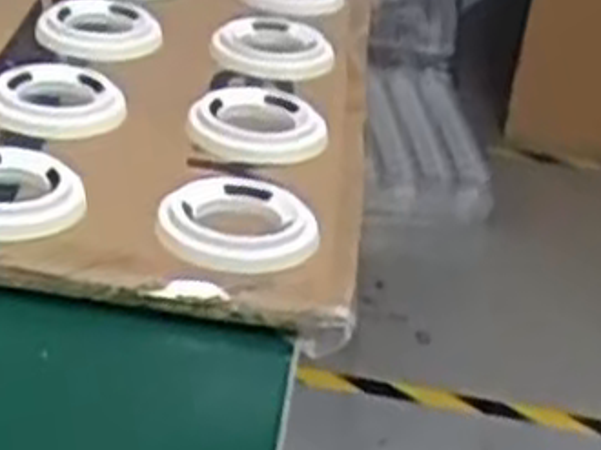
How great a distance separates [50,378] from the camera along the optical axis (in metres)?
0.52

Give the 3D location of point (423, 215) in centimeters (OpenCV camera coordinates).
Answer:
(23.1, -1.6, 251.6)

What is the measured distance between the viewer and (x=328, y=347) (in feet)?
1.84

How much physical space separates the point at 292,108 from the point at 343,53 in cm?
9.5

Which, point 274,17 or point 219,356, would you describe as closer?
point 219,356

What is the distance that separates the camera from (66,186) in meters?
0.60

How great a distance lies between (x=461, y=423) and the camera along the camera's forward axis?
1937 mm

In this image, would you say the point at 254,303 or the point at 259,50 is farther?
the point at 259,50

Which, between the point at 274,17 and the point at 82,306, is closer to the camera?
the point at 82,306

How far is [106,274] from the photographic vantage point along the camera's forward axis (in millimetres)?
563

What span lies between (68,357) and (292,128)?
231 millimetres

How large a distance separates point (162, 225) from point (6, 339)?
0.299 feet

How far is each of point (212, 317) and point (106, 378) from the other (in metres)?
0.06

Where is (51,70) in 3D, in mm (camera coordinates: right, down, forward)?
(-135, -84, 723)

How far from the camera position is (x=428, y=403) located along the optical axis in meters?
1.97

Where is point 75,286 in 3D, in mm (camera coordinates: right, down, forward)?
(-96, 26, 563)

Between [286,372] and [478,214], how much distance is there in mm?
2134

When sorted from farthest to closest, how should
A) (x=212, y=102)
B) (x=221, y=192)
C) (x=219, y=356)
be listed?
1. (x=212, y=102)
2. (x=221, y=192)
3. (x=219, y=356)

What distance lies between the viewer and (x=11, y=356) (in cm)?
52.6

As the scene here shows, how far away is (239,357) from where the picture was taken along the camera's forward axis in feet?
1.79

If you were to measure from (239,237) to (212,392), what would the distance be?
9.3 cm

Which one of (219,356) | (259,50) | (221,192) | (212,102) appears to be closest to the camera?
(219,356)

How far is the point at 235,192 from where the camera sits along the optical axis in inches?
24.60
